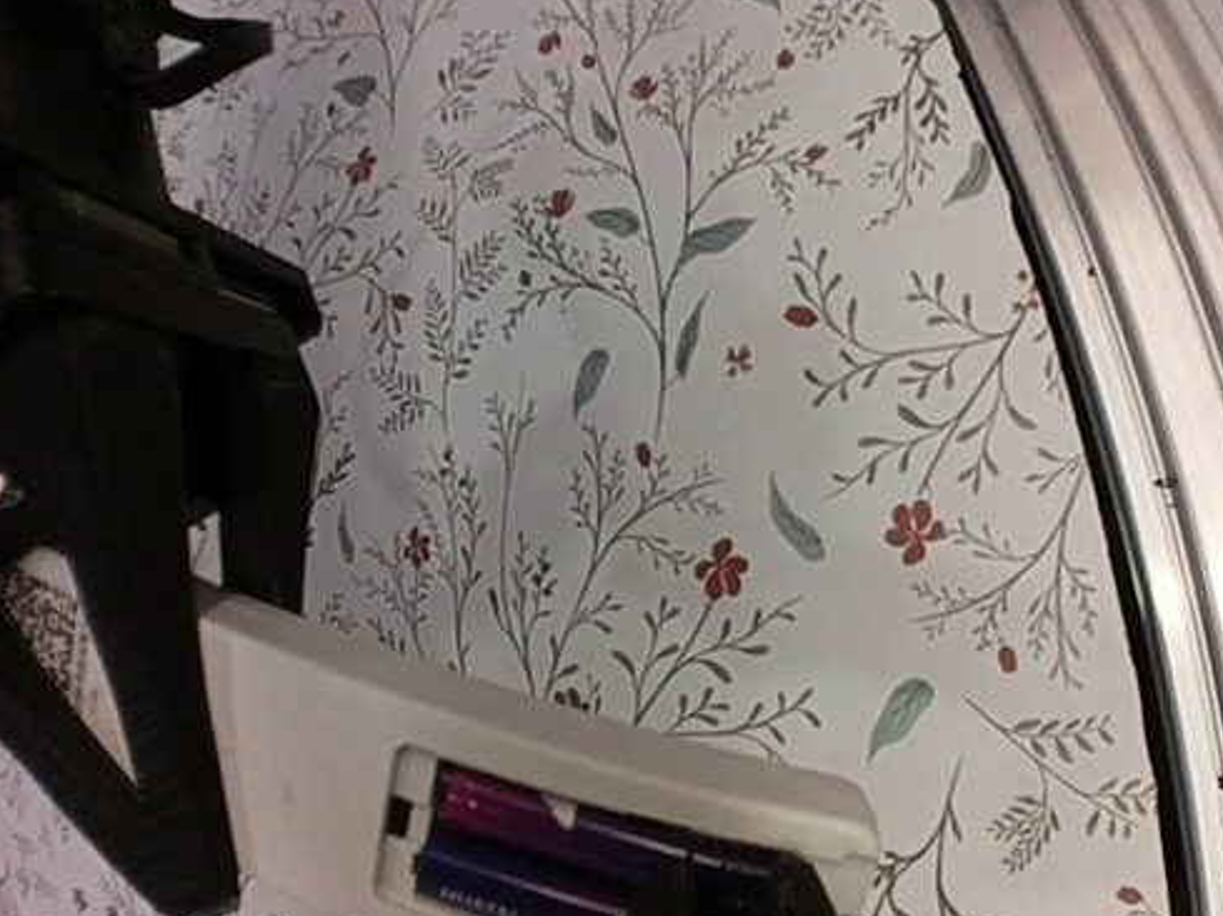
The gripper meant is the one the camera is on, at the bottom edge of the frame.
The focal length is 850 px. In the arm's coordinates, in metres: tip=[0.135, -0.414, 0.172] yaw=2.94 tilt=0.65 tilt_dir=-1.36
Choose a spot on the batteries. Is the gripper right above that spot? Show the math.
Batteries: pixel (538, 859)
Spot straight below the gripper: (737, 896)
Error right in the image ≈ -0.024 m
Error up in the image ≈ 0.003 m
Image right, in the arm's axes = (cos(yaw), sin(yaw)) = (cos(2.94), sin(2.94)) = (-0.980, 0.200)
Image up, in the arm's axes = (-sin(yaw), cos(yaw)) = (-0.200, -0.980)
Move = error right × image right + error up × image up = -0.024 × (-0.980, 0.200) + 0.003 × (-0.200, -0.980) = (0.023, -0.008) m
Target = tip + move = (0.135, -0.414) + (0.023, -0.008) = (0.158, -0.422) m
Distance to move = √(0.023² + (-0.008)²) = 0.024 m
Lined up (within 0.02 m)? 0.024 ≥ 0.02, so no
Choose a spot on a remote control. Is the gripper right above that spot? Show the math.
Remote control: pixel (566, 737)
Spot straight below the gripper: (737, 896)
Error right in the image ≈ -0.020 m
Error up in the image ≈ 0.019 m
Image right, in the arm's axes = (cos(yaw), sin(yaw)) = (cos(2.94), sin(2.94)) = (-0.980, 0.200)
Image up, in the arm's axes = (-sin(yaw), cos(yaw)) = (-0.200, -0.980)
Move = error right × image right + error up × image up = -0.020 × (-0.980, 0.200) + 0.019 × (-0.200, -0.980) = (0.016, -0.023) m
Target = tip + move = (0.135, -0.414) + (0.016, -0.023) = (0.151, -0.437) m
Distance to move = √(0.016² + (-0.023)²) = 0.028 m
Lined up (within 0.02 m)? 0.028 ≥ 0.02, so no
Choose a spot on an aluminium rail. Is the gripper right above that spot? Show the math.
Aluminium rail: pixel (1191, 369)
Spot straight below the gripper: (737, 896)
Error right in the image ≈ 0.097 m
Error up in the image ≈ 0.103 m
Image right, in the arm's axes = (cos(yaw), sin(yaw)) = (cos(2.94), sin(2.94)) = (-0.980, 0.200)
Image up, in the arm's axes = (-sin(yaw), cos(yaw)) = (-0.200, -0.980)
Move = error right × image right + error up × image up = 0.097 × (-0.980, 0.200) + 0.103 × (-0.200, -0.980) = (-0.116, -0.082) m
Target = tip + move = (0.135, -0.414) + (-0.116, -0.082) = (0.019, -0.496) m
Distance to move = √((-0.116)² + (-0.082)²) = 0.142 m
Lined up (within 0.02 m)? 0.142 ≥ 0.02, so no
